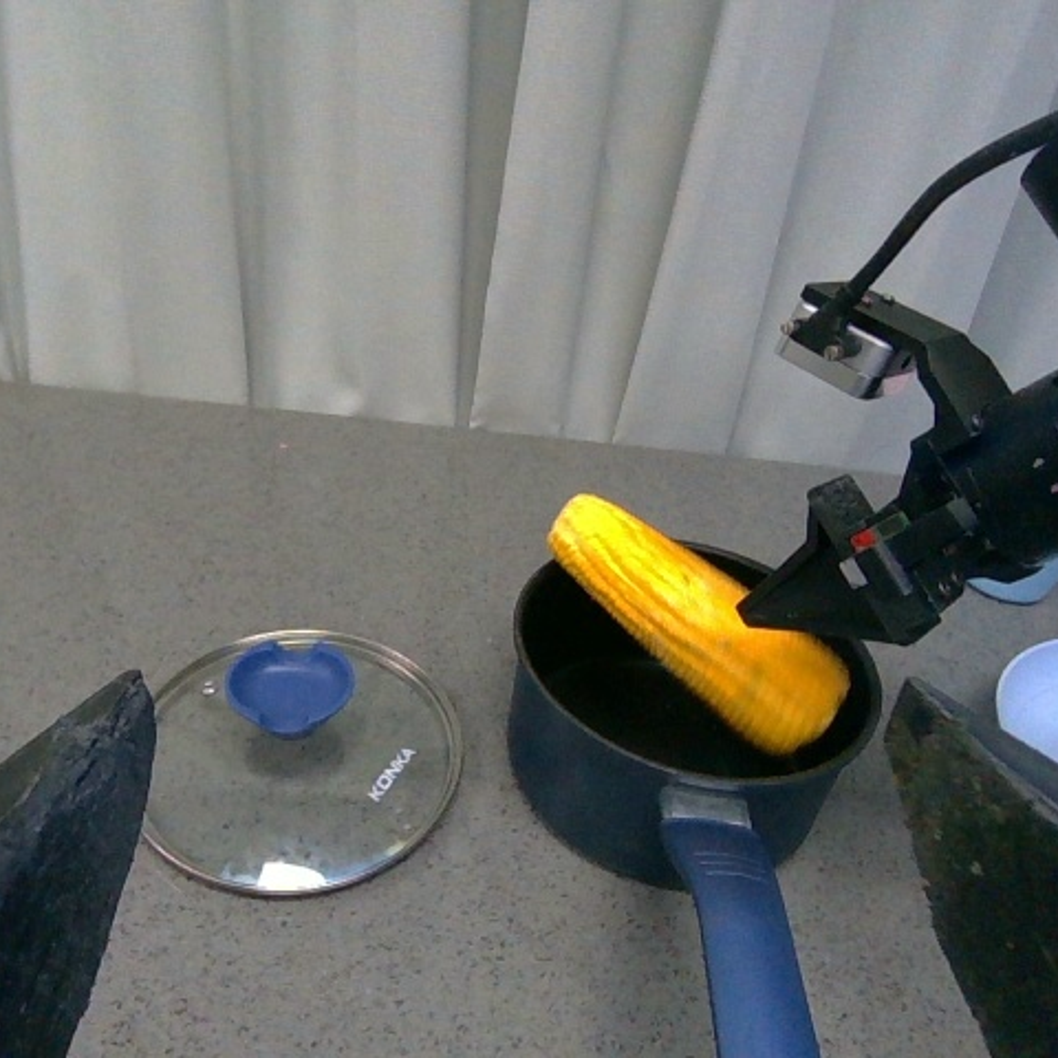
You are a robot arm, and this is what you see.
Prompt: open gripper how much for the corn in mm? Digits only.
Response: 50

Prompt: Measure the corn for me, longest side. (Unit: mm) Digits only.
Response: 155

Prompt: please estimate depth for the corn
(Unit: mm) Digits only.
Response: 381

